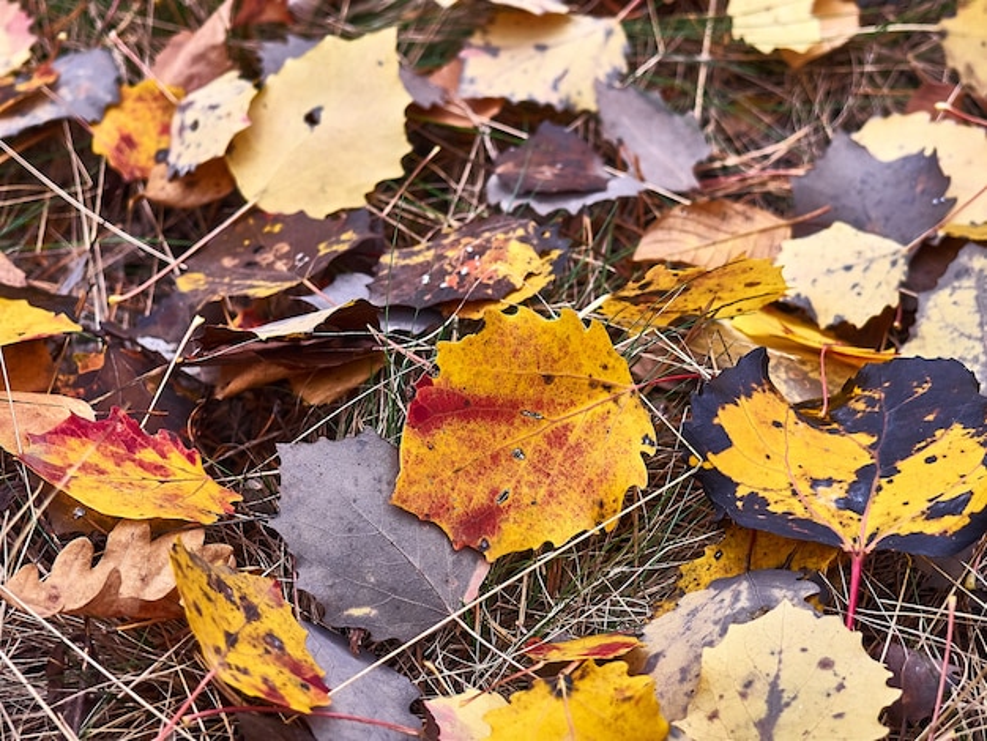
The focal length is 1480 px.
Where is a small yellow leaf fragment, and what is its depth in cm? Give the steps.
Pixel: (248, 633)
Endpoints: (172, 547), (314, 707)
Apparent span = √((314 - 172)² + (707 - 547)²) = 214 px
Physical span ≈ 4.8 cm
Depth = focal length · physical span / apparent span = 1480 · 4.8 / 214 = 33.2 cm
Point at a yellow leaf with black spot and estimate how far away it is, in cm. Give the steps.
Pixel: (694, 294)
Endpoints: (599, 309), (782, 279)
Apparent span = √((782 - 599)² + (309 - 279)²) = 185 px
Physical span ≈ 4.9 cm
Depth = focal length · physical span / apparent span = 1480 · 4.9 / 185 = 39.2 cm
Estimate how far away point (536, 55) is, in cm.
48.0
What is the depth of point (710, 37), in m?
0.502
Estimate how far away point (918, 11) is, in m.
0.502
